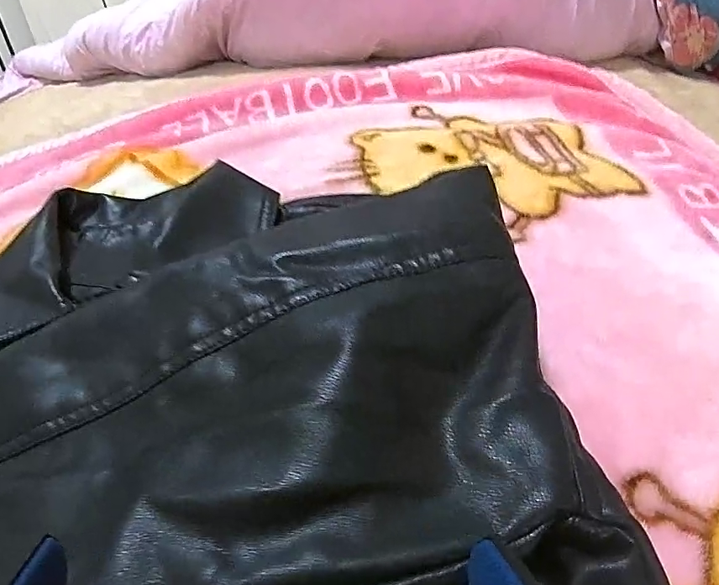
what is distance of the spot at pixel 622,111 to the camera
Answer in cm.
45.5

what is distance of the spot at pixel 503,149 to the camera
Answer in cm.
38.3

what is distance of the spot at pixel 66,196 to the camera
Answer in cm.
33.2

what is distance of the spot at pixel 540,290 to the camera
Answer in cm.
25.6

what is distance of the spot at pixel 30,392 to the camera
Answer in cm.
19.4

